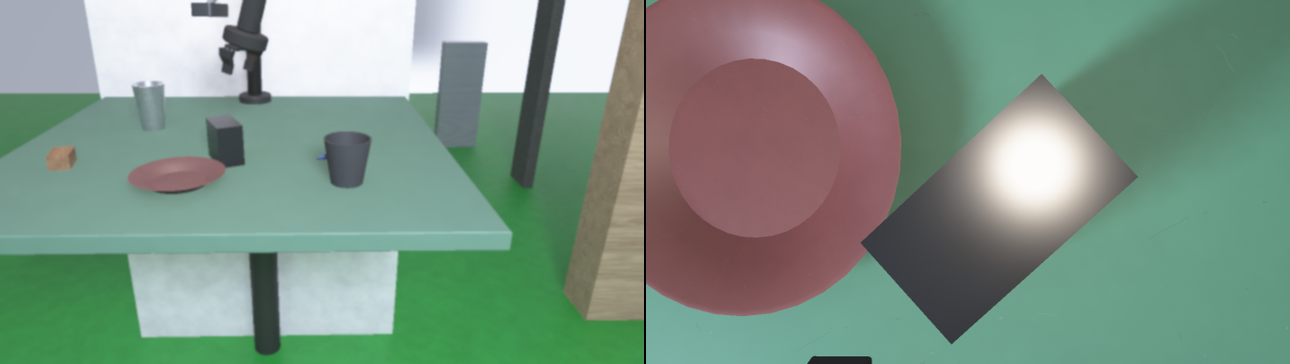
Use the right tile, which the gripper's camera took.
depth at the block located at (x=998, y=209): 17.9 centimetres
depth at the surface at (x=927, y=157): 25.8 centimetres
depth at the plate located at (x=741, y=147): 26.7 centimetres
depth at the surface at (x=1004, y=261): 17.9 centimetres
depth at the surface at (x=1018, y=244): 17.8 centimetres
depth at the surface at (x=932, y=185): 18.2 centimetres
